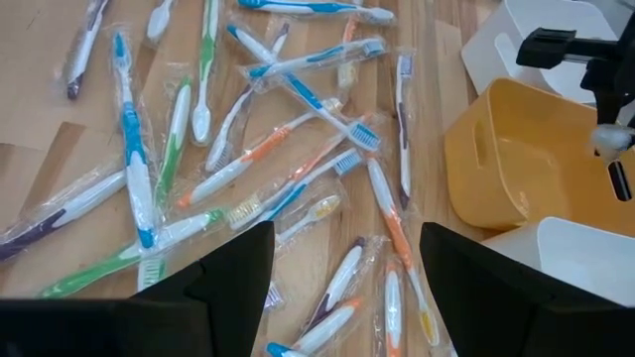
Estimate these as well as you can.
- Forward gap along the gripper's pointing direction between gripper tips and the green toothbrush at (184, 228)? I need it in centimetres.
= 10.5
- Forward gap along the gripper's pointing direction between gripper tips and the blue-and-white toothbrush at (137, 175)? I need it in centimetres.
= 11.7
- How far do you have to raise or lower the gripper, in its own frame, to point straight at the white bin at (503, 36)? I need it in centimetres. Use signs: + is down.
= -8.2
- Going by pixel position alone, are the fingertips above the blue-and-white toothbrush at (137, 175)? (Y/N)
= N
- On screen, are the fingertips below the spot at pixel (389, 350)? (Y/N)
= N
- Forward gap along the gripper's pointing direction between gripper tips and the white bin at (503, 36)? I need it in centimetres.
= 31.1
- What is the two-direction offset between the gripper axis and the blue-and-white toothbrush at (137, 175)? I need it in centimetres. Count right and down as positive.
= (-13.8, 2.0)
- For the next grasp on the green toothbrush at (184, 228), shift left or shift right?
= left
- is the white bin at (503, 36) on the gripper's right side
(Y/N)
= Y
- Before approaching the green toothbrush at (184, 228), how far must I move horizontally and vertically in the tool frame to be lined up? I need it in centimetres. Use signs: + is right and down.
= (-10.5, 5.6)
